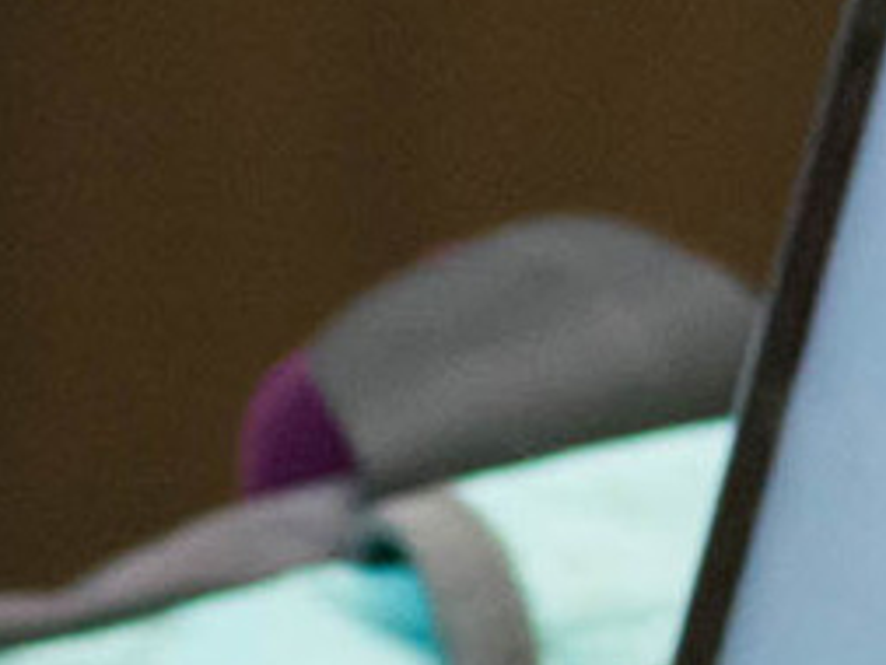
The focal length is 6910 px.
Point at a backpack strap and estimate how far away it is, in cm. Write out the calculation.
Location: (502, 358)
Opposite edges: (243, 432), (747, 292)
Span in pixels = √((747 − 243)² + (432 − 292)²) = 523 px
True span ≈ 11.7 cm
Depth = focal length × true span ÷ span in pixels = 6910 × 11.7 ÷ 523 = 154.6 cm
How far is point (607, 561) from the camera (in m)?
1.47
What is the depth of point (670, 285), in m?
1.55
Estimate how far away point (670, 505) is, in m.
1.50
